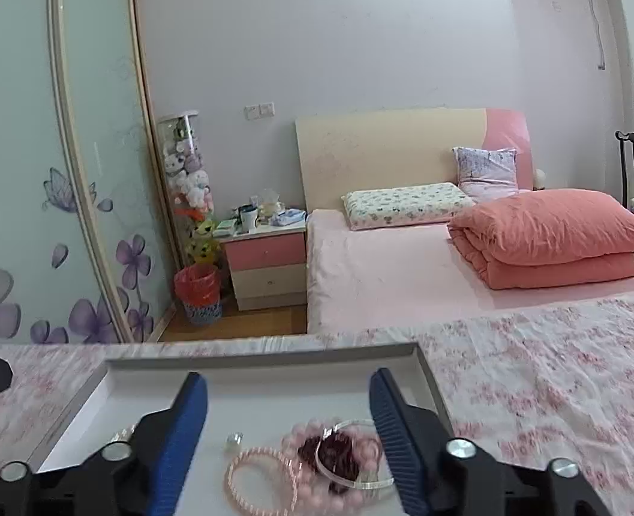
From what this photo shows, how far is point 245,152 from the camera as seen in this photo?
215.9 cm

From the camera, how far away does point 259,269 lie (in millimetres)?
2020

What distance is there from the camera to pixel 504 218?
3.604 feet

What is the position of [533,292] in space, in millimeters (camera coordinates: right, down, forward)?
(707, 98, 1054)

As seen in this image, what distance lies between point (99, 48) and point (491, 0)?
238.0cm

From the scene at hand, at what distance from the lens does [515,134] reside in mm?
2031

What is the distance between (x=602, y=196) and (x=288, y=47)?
181.4 centimetres

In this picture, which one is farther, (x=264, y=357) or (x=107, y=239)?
(x=107, y=239)

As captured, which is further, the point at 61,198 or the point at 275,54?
the point at 275,54

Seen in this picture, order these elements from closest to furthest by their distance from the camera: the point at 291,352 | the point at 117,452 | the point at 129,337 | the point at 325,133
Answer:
the point at 117,452 → the point at 291,352 → the point at 129,337 → the point at 325,133

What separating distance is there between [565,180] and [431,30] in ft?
4.548

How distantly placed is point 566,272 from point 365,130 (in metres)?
1.404

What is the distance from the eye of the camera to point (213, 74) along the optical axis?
6.535ft

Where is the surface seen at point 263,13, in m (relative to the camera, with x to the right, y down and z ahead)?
(-0.293, -1.486, 1.871)

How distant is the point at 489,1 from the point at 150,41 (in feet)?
7.220

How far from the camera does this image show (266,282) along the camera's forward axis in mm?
2042

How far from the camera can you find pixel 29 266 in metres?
1.012

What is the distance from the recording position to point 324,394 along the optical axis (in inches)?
12.49

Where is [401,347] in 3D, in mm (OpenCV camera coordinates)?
(79, 81, 328)

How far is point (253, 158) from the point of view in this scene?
217.4cm

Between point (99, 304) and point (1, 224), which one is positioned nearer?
point (1, 224)

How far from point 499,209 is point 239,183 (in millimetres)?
1548

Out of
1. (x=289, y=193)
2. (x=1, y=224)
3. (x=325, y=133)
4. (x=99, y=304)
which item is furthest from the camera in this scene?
(x=289, y=193)
